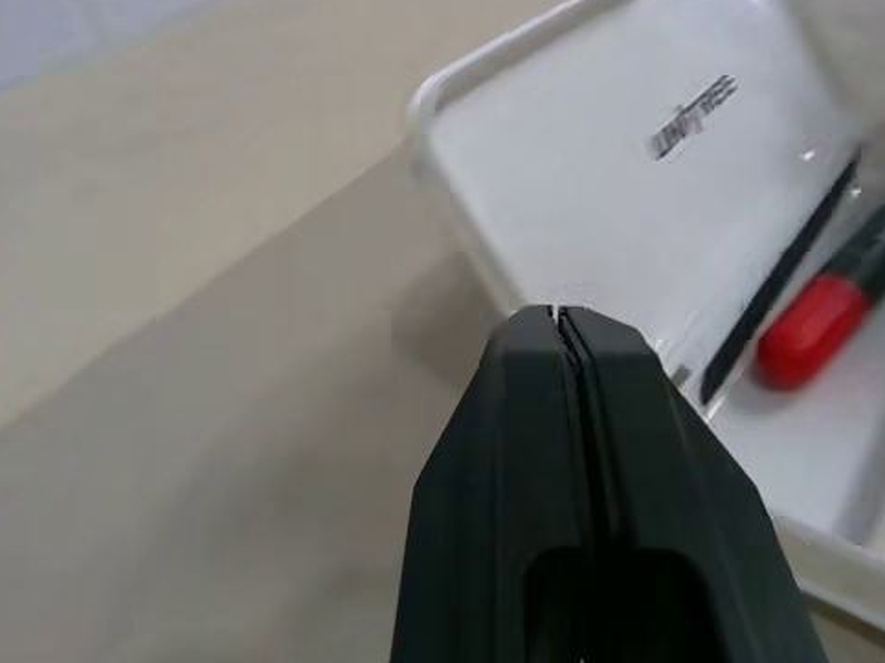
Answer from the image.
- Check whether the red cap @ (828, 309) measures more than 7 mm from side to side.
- yes
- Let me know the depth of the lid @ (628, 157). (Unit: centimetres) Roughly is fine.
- 20 cm
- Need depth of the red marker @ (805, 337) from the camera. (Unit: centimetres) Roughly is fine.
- 20 cm
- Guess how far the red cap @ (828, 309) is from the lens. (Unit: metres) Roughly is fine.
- 0.21 m
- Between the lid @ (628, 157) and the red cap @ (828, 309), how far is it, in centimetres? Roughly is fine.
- 7 cm
